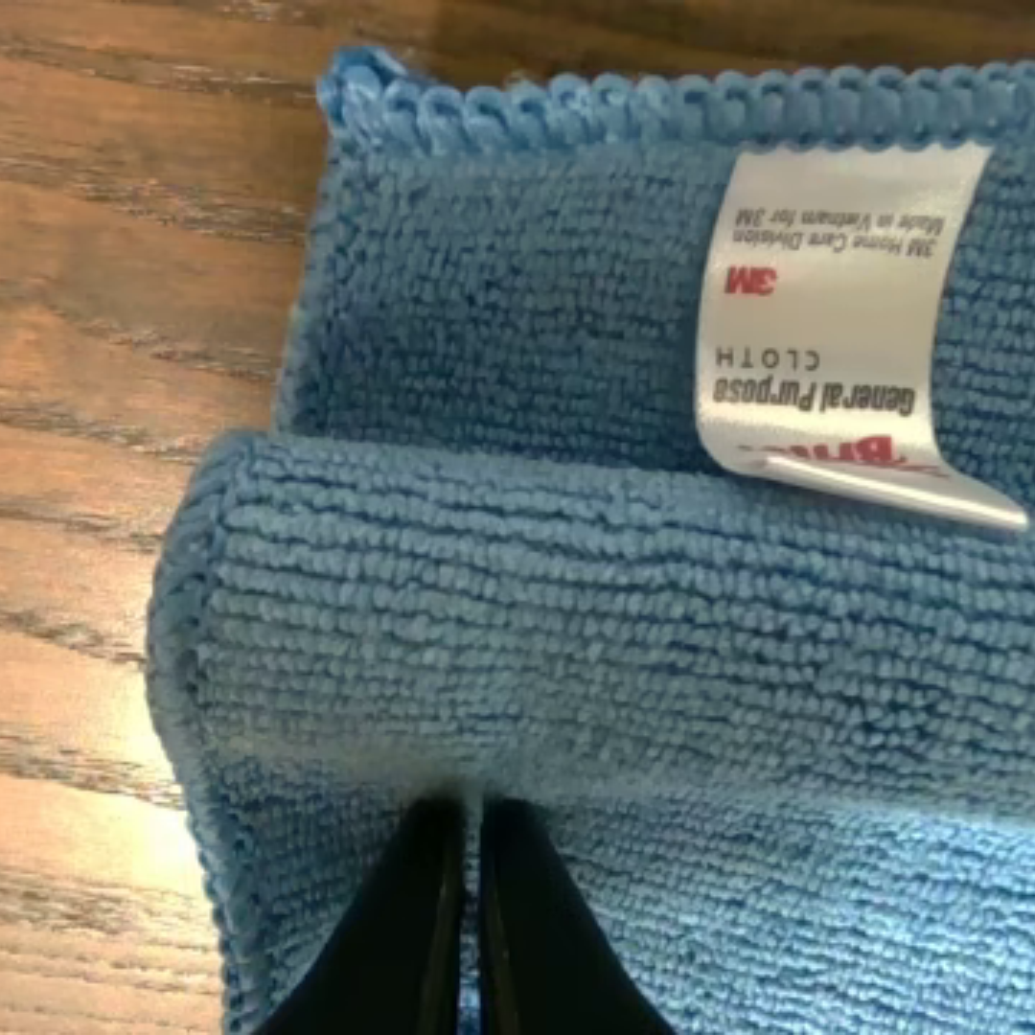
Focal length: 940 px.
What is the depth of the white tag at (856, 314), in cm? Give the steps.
Real size ≈ 3.0 cm
Edge pixels: (852, 148), (861, 498)
Size in the image = √((861 − 852)² + (498 − 148)²) = 350 px
Distance from the camera = focal length × real size / size in the image = 940 × 3.0 / 350 = 8.1 cm
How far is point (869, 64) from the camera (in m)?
0.08
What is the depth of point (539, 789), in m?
0.09
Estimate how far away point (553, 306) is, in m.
0.08
